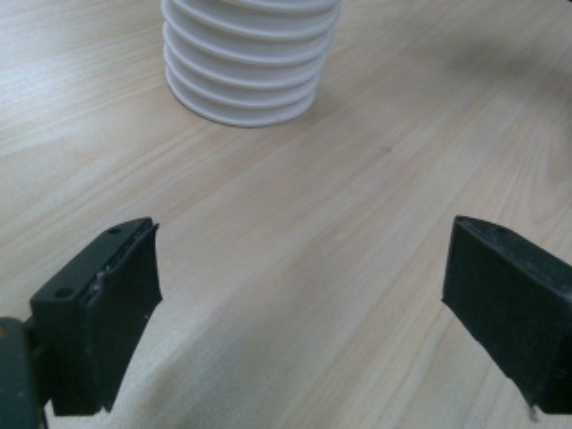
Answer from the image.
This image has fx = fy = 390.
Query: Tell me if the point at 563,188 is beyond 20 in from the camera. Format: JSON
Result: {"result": false}
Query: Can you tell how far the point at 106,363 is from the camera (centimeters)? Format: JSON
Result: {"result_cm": 6.6}
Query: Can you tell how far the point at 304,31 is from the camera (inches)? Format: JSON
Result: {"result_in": 6.6}
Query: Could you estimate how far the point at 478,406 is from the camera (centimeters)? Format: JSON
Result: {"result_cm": 13.5}
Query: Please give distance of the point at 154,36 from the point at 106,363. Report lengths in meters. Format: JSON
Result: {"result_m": 0.223}
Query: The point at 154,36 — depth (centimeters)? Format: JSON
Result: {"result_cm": 23.4}
